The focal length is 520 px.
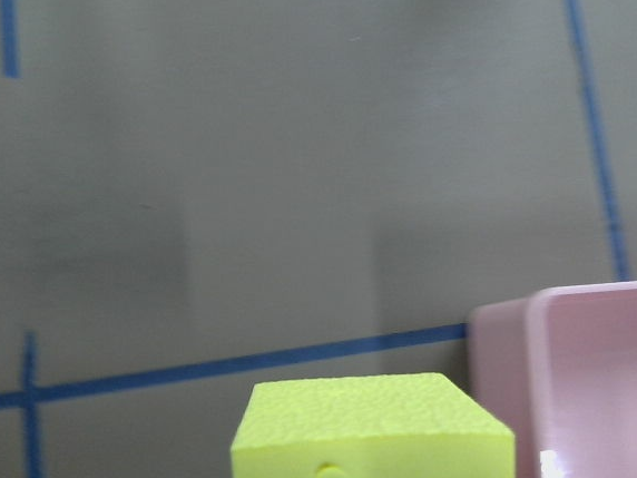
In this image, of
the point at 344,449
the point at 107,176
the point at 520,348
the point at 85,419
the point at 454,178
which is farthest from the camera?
the point at 454,178

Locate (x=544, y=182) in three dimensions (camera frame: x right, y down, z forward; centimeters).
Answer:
(15.9, -4.0, 36.5)

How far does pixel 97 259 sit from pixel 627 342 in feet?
1.172

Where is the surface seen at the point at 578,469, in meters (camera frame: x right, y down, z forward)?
(0.172, 0.153, 0.336)

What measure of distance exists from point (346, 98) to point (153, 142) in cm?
13.2

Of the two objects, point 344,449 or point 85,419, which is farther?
point 85,419

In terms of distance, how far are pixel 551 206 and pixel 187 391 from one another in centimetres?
27.5

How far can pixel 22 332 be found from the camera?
315 millimetres

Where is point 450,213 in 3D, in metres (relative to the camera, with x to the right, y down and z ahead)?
(0.090, -0.018, 0.354)

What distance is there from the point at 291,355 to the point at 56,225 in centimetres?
16.8

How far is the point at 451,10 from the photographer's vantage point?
37.5cm

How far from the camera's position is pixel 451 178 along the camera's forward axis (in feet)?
1.173

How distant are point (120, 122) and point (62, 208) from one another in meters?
0.066

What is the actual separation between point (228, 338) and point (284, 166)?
11.7cm

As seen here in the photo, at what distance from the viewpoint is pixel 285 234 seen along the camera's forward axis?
1.115 ft

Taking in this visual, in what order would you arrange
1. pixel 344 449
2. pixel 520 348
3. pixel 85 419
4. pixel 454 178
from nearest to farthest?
pixel 344 449 < pixel 520 348 < pixel 85 419 < pixel 454 178

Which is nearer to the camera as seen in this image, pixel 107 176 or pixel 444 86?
pixel 107 176

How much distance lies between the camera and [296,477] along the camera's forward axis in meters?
0.111

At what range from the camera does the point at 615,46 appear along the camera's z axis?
38.6cm

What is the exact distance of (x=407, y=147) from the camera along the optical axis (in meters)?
0.357

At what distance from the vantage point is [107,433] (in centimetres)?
31.2

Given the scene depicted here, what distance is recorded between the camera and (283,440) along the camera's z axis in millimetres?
113

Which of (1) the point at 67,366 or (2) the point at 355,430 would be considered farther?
(1) the point at 67,366
